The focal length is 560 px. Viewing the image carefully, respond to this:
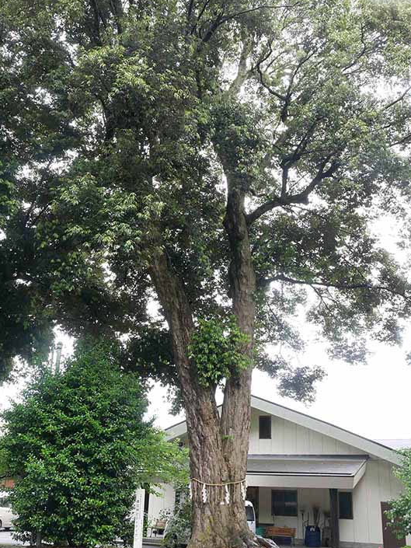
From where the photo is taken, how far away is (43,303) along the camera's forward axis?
13.7 meters

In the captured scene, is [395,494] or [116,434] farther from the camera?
[395,494]

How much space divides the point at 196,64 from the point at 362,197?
541cm

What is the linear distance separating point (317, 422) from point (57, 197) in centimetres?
1226

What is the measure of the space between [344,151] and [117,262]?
600cm

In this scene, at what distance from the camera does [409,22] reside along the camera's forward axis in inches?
491

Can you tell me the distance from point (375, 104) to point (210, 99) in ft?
12.3

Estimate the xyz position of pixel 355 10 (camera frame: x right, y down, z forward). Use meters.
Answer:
(3.52, -6.19, 12.96)

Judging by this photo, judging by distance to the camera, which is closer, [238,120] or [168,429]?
[238,120]

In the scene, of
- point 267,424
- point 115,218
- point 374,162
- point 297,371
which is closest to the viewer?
point 115,218

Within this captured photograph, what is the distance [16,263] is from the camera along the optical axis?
1286 cm

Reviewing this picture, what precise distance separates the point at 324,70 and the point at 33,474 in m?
9.97

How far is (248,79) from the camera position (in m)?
14.2

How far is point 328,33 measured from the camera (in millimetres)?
12083

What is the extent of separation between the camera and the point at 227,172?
38.1ft

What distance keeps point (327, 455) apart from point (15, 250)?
12268mm

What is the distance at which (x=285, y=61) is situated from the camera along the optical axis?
44.1 feet

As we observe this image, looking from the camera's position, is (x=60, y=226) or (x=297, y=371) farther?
(x=297, y=371)

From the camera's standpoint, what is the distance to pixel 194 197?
495 inches

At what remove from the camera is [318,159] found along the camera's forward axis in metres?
12.7

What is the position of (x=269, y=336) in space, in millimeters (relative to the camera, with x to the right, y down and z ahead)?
(1906, 1858, 16450)

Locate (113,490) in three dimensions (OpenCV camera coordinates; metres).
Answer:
(-1.65, 3.85, 9.97)

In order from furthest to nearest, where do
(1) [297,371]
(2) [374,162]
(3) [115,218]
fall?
(1) [297,371], (2) [374,162], (3) [115,218]
